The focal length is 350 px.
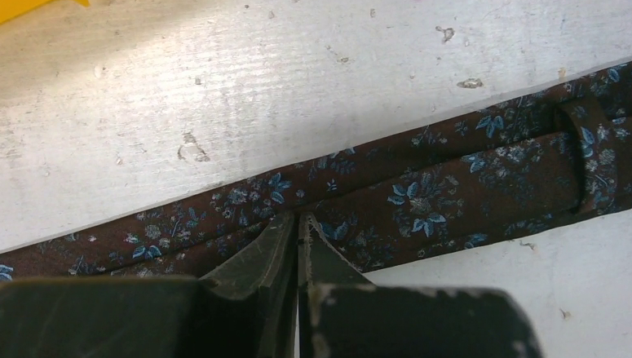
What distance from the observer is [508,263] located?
0.17 m

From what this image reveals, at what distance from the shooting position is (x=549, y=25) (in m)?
0.15

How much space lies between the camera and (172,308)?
33 millimetres

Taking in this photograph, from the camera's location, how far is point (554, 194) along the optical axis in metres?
0.15

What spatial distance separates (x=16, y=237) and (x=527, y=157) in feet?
0.71

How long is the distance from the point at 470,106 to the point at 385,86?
3.9cm

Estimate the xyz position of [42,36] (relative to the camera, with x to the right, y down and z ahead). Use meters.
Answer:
(-0.106, -0.055, 0.133)

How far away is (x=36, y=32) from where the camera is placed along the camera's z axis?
133 millimetres

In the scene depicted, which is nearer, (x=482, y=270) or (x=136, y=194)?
(x=136, y=194)

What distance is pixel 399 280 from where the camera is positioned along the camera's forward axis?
0.17m

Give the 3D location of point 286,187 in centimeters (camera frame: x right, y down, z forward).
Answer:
(-1.3, 0.3, 15.0)

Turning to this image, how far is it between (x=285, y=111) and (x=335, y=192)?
1.59 inches

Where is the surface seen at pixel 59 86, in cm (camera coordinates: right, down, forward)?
(-10.2, -3.7, 13.7)

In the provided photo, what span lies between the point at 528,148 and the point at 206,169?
0.445 feet

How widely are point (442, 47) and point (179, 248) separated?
141 millimetres

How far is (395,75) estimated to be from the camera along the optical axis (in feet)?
0.49

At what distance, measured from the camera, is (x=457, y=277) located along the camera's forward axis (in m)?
0.17

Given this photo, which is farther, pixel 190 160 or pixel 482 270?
pixel 482 270

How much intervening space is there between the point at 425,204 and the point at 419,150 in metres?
0.02

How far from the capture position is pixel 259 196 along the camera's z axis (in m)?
0.15
